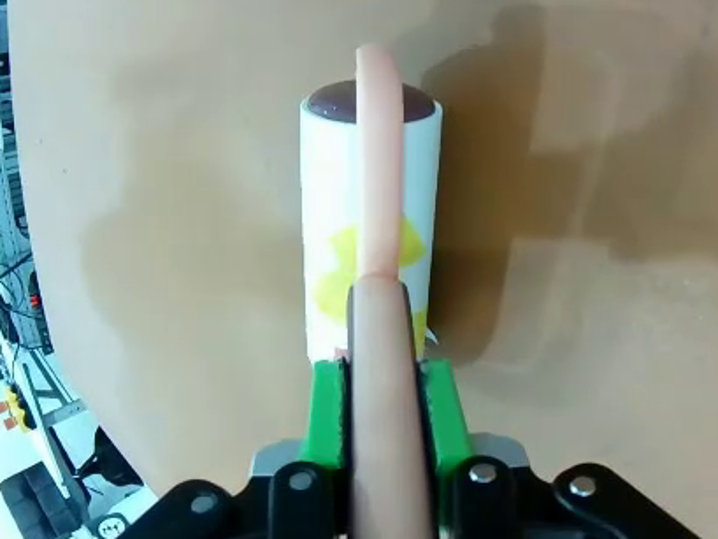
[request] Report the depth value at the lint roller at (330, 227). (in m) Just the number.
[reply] 0.192
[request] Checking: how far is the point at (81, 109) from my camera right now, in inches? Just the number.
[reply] 18.7
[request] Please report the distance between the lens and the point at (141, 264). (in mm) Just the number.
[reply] 460
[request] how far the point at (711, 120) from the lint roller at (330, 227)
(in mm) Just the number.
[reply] 114
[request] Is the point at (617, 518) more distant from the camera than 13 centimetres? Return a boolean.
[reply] False
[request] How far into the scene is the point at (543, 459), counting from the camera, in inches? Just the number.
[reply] 8.9
